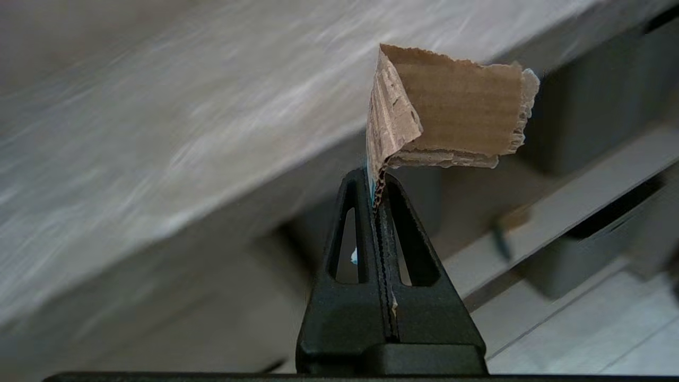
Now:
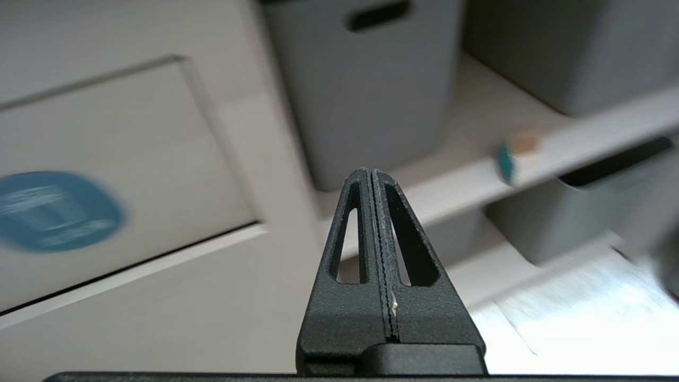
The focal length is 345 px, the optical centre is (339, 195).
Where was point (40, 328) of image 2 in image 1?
out of view
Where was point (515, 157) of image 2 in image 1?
[510, 230]
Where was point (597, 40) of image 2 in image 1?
[564, 121]
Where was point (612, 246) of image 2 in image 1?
[624, 268]
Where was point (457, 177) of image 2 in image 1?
[460, 260]
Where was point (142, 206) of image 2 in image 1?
out of view
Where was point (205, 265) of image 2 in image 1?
out of view
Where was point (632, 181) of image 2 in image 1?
[627, 219]
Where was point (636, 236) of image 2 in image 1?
[645, 258]
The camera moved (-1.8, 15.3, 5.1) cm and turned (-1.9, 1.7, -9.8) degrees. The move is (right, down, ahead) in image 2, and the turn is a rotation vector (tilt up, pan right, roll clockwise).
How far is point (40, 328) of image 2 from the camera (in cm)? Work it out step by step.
In image 1: out of view, so can't triangulate
Estimated depth ~ 36.2 cm
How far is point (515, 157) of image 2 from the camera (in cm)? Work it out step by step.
In image 1: (510, 230)
Lens distortion: small
With the camera's turn undone = (510, 230) rotated by (1.9, -1.7, 9.8) degrees = (490, 245)
Parallax in y = 245 - 157 = 88 px
Pixels from centre = 245 - 195 = 50 px
Depth = (focal length * move down - pixels from centre * move ahead) / parallax = (345 * 15.3 - 50 * 5.1) / 88 = (5278.5 - 255) / 88 = 5023.5 / 88 = 57.1 cm
